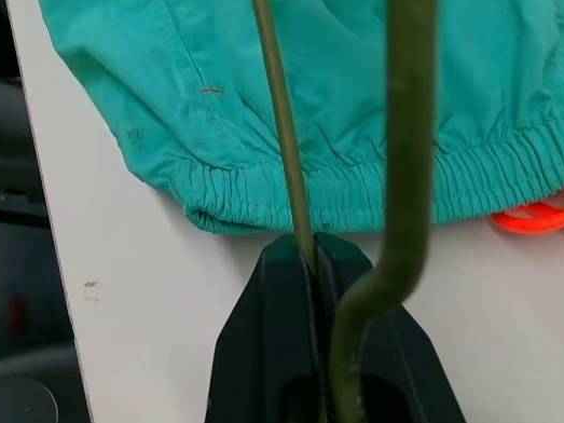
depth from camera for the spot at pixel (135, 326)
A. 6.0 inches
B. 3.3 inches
A
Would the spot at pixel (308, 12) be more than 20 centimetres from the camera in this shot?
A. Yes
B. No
B
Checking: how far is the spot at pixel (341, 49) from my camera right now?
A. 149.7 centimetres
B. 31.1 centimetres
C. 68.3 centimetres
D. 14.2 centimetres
D
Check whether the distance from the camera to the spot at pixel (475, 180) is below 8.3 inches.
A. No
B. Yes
B
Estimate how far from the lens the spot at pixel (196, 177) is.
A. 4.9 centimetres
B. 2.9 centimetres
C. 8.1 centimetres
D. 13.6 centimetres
D
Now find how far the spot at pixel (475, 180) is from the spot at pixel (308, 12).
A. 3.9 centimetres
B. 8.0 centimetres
B
